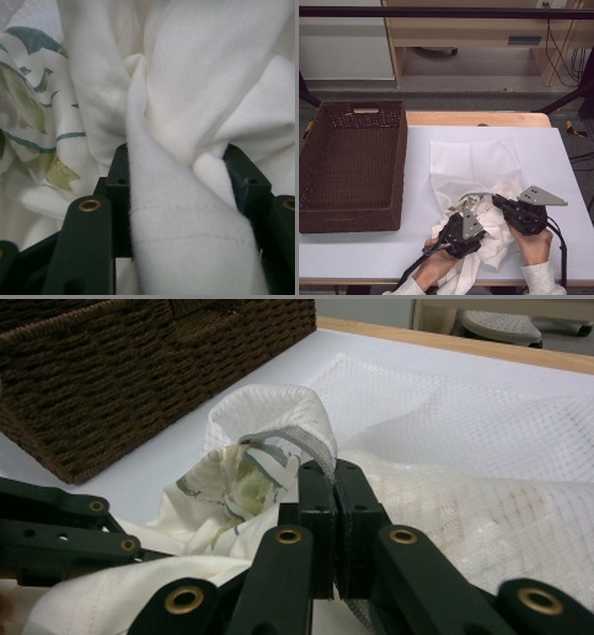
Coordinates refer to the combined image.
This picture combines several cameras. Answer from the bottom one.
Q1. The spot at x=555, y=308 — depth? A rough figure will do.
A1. 42in, roughly.

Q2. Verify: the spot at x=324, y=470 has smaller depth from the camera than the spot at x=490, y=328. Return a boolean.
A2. true

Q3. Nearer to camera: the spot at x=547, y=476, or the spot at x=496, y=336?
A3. The spot at x=547, y=476, I think.

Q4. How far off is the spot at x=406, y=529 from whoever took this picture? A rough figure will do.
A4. Depth: 3in.

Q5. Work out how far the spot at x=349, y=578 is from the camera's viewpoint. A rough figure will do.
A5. Roughly 3in.

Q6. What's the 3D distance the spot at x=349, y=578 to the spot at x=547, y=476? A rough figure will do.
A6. Around 8in.

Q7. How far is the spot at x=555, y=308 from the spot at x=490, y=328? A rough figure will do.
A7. I'd say 18in.

